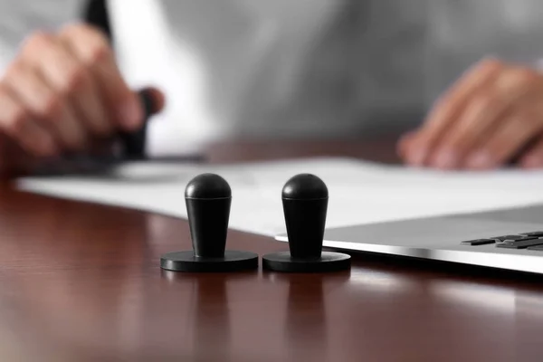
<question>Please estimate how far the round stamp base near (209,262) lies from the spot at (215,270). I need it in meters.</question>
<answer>0.004 meters</answer>
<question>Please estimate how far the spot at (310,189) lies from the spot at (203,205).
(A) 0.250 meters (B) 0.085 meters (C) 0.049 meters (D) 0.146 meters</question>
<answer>(C) 0.049 meters</answer>
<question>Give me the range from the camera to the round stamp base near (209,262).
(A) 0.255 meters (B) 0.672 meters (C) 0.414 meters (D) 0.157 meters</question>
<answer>(B) 0.672 meters</answer>
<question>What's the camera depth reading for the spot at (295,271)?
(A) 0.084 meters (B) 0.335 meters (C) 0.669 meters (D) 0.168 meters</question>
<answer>(C) 0.669 meters</answer>
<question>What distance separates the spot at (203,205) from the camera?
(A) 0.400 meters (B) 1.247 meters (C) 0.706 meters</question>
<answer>(C) 0.706 meters</answer>
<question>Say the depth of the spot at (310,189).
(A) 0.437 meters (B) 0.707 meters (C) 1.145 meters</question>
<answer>(B) 0.707 meters</answer>
